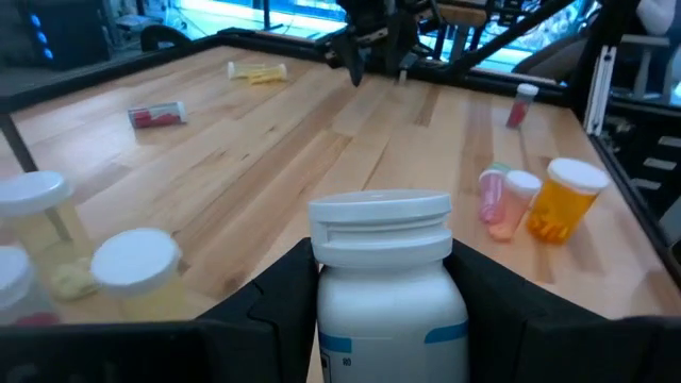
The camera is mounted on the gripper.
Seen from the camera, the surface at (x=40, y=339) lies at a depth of 3.6 cm.
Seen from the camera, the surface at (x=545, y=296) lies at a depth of 6.7 cm.
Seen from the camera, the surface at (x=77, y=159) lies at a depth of 35.6 cm.
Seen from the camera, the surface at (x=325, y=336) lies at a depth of 8.1 cm.
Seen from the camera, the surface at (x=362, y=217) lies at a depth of 8.2 cm.
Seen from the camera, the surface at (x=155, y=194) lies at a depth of 32.0 cm.
